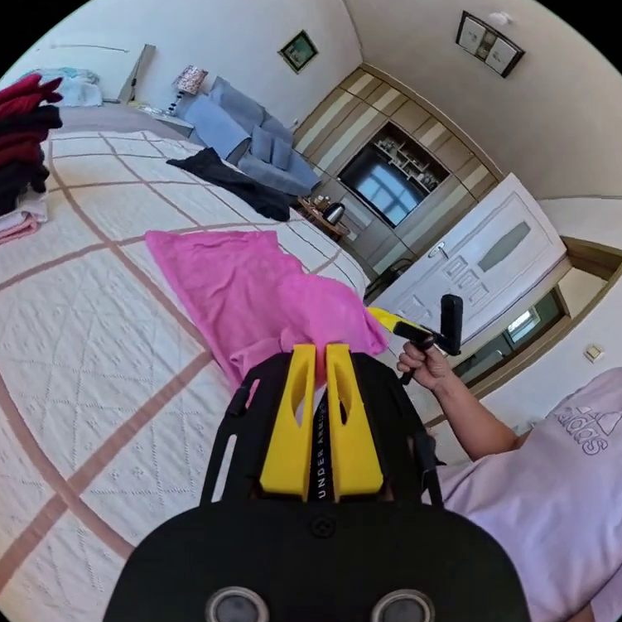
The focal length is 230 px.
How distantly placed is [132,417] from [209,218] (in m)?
0.387

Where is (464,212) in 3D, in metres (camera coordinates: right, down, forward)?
(2.120, -1.465, 2.743)

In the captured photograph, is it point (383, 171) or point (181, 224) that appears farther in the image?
point (383, 171)

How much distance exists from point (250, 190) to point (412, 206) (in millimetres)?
3126

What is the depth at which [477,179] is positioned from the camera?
2520 mm

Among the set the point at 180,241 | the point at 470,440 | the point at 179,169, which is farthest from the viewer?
the point at 179,169

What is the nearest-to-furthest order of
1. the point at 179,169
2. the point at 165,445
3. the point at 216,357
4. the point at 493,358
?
the point at 165,445 → the point at 216,357 → the point at 179,169 → the point at 493,358

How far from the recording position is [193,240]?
321 mm

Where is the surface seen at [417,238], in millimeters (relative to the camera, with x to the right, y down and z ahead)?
(1515, -1074, 3098)

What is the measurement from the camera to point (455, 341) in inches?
14.97

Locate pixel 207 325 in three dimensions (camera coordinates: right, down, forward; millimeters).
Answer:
(-107, 13, 228)

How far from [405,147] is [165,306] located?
154.78 inches

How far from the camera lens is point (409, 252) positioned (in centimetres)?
318.7

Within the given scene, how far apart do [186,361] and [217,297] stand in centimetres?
9.8

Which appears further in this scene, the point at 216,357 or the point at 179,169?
the point at 179,169

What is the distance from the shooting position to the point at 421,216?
2993 millimetres

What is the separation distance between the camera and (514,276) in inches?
61.03

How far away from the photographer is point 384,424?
0.073m

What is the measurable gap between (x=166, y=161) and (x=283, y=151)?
264.1 cm

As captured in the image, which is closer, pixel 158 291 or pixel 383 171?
pixel 158 291

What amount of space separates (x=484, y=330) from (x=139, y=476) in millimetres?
2330

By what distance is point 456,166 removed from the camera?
2.583 metres

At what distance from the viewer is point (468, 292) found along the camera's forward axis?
1756 mm
